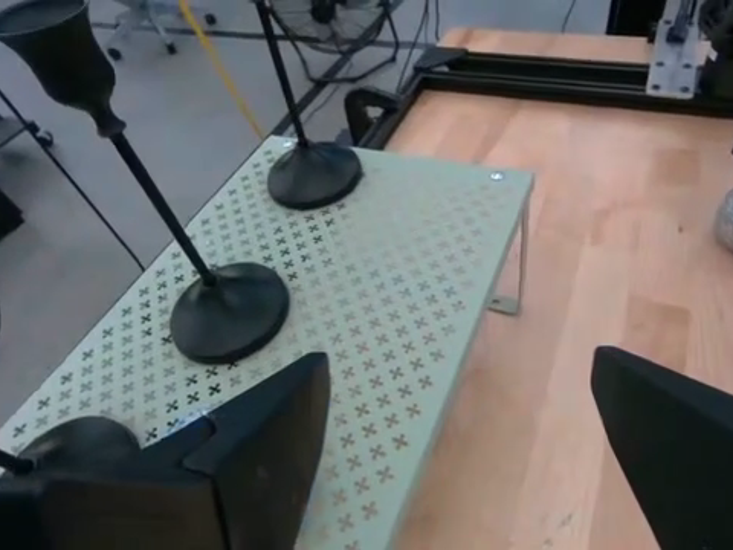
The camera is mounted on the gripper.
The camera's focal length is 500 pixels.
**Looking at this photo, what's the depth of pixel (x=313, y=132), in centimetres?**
Around 223.7 centimetres.

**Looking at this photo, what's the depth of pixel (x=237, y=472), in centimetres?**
Around 6.6 centimetres.

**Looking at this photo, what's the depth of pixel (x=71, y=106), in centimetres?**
Around 18.9 centimetres.

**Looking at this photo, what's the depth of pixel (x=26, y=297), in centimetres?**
Around 187.8 centimetres.

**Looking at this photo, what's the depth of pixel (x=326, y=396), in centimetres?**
Around 10.3 centimetres.

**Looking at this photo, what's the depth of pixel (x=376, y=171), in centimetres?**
Around 35.6 centimetres.

